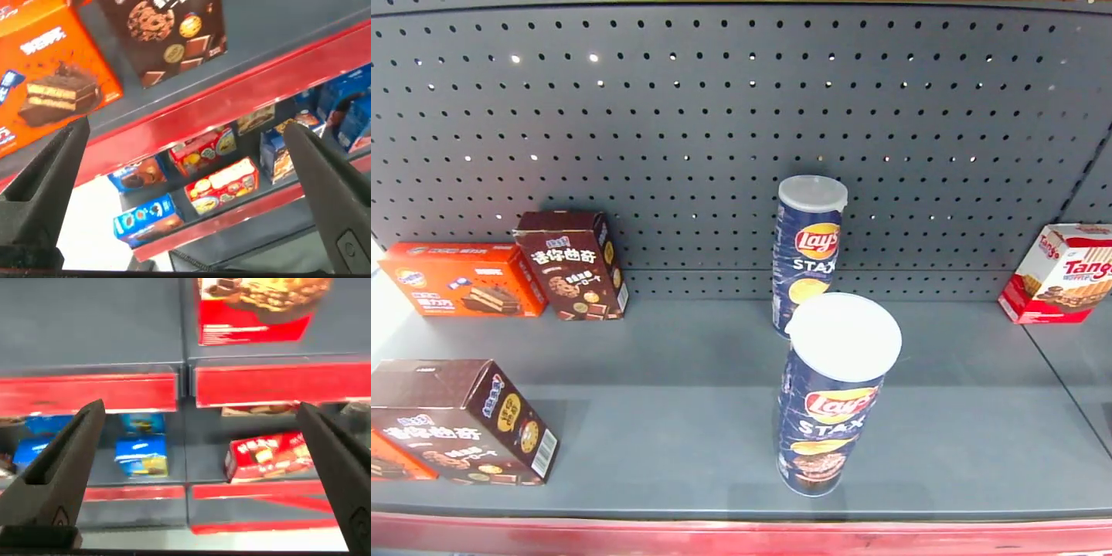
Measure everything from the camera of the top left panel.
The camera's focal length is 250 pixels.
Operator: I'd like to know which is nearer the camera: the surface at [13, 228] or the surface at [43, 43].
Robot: surface at [13, 228]
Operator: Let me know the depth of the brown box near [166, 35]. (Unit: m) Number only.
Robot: 0.202
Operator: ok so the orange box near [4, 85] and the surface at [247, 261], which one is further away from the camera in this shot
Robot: surface at [247, 261]
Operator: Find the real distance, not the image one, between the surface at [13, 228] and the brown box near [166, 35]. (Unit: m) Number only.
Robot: 0.176
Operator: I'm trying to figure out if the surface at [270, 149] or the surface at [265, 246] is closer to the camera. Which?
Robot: surface at [270, 149]
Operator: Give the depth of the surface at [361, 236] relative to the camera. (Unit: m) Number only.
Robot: 0.080
